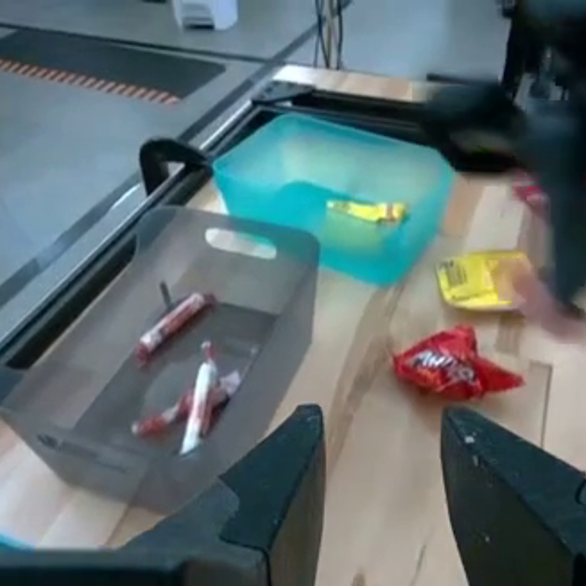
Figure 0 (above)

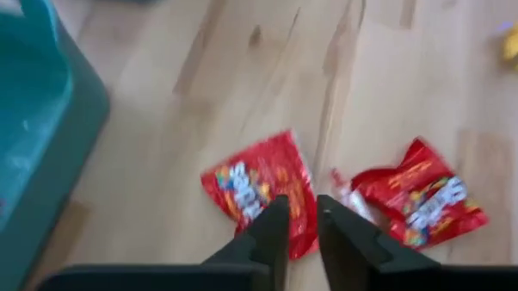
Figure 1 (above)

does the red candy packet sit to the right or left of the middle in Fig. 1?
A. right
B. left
A.
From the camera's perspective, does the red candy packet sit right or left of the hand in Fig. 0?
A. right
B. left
A.
